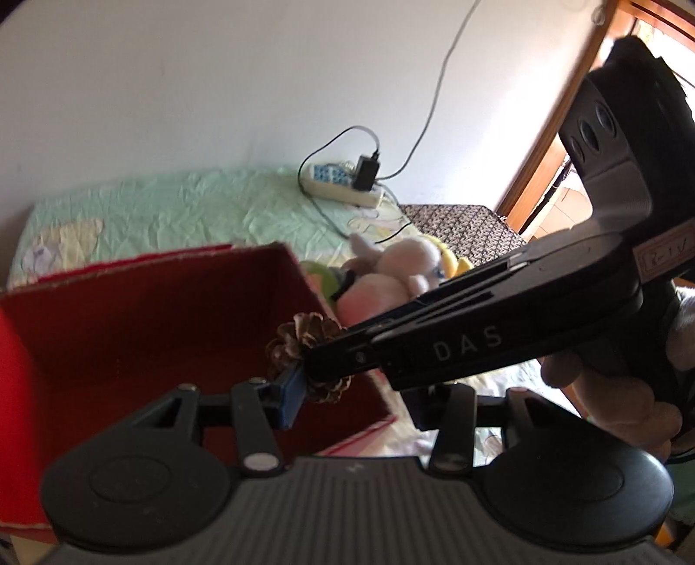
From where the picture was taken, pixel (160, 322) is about 24.6cm away.
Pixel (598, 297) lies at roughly 6.4cm from the camera.
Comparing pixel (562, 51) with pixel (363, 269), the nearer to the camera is pixel (363, 269).
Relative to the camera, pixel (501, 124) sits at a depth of 80.3cm.
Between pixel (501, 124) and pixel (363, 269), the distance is 76.4cm.
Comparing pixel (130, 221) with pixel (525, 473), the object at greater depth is pixel (130, 221).
